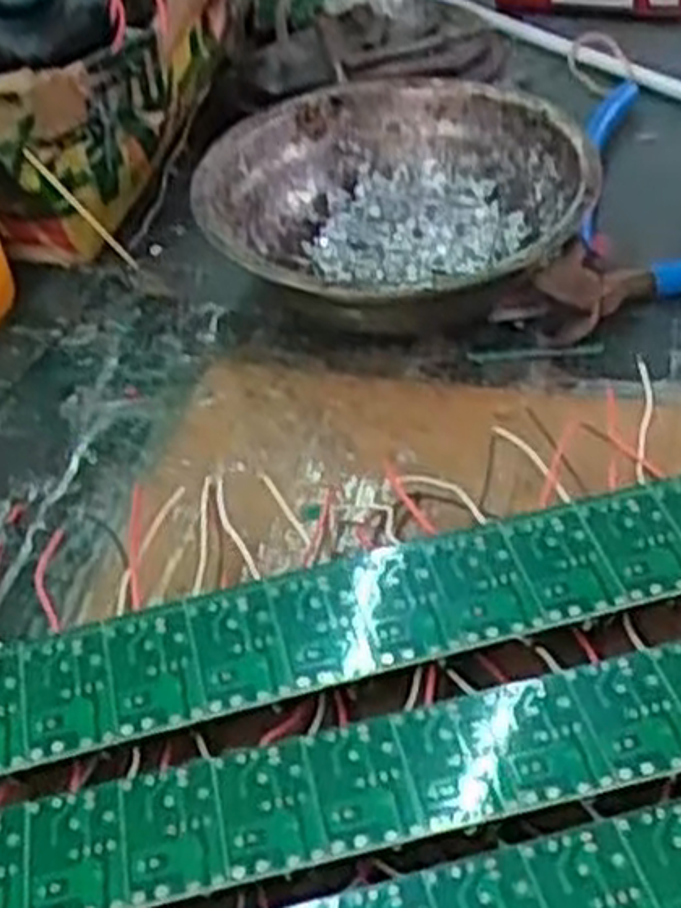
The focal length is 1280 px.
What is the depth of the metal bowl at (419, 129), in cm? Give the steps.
Edges: (191, 210), (603, 172)
Real span ≈ 13.7 cm
Span in the image = √((603 - 191)² + (210 - 172)²) = 414 px
Distance = focal length · real span / span in the image = 1280 · 13.7 / 414 = 42.4 cm
